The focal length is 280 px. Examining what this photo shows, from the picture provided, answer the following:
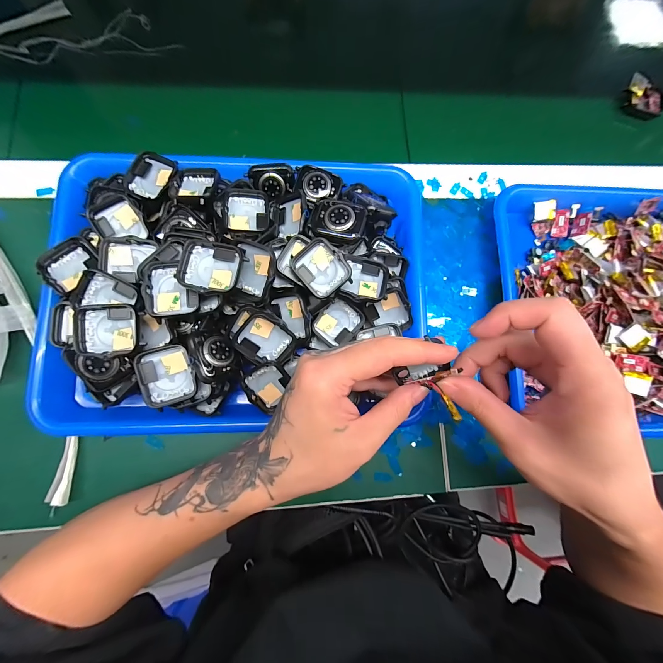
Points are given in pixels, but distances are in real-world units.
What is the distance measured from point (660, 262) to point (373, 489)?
1.162 feet

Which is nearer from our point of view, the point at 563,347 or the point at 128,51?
the point at 563,347

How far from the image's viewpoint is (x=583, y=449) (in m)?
0.143

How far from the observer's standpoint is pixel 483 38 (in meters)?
1.063

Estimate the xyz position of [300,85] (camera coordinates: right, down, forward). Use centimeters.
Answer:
(-9.6, -75.2, 86.6)

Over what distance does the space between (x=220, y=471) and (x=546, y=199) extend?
392mm

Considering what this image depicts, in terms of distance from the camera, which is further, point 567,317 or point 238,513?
point 238,513

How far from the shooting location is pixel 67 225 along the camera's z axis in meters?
0.252

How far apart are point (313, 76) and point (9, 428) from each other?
1093mm

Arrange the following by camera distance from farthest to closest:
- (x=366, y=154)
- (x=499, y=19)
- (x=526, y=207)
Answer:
(x=499, y=19) → (x=366, y=154) → (x=526, y=207)

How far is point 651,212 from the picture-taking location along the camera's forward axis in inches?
12.21

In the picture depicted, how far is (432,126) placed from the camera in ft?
4.318

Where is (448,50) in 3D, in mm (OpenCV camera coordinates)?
(466, -1120, 1130)

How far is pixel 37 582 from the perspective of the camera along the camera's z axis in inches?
7.14

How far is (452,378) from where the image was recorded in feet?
0.607

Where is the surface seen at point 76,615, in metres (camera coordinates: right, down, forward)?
(-0.165, 0.184, 0.183)

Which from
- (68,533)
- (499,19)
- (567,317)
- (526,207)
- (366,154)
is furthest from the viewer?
(499,19)

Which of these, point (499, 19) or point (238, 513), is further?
point (499, 19)

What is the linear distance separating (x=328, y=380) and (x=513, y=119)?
1.544 meters

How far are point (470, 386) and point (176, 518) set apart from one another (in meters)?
0.203

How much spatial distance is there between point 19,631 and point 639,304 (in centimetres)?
52.2

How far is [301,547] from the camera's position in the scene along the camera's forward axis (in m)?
0.335

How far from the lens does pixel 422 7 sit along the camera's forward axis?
3.496 feet
